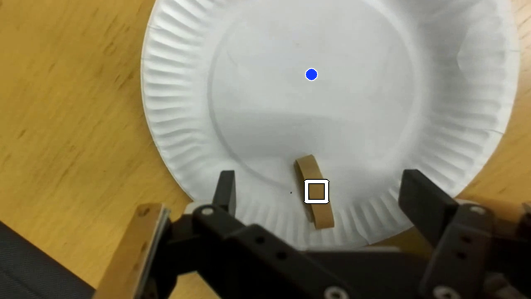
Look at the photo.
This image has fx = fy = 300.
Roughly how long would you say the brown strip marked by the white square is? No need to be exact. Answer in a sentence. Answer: In real life, the brown strip marked by the white square is about 6cm long.
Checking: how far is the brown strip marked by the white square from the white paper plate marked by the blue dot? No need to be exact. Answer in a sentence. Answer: Between the brown strip marked by the white square and the white paper plate marked by the blue dot, the distance is 8cm.
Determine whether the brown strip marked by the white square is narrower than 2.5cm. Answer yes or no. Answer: Yes
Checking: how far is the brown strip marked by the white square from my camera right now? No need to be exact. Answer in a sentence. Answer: The brown strip marked by the white square sits 21cm from the camera.
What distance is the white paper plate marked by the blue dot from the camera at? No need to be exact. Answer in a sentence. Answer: The image puts the white paper plate marked by the blue dot at a depth of 20cm.
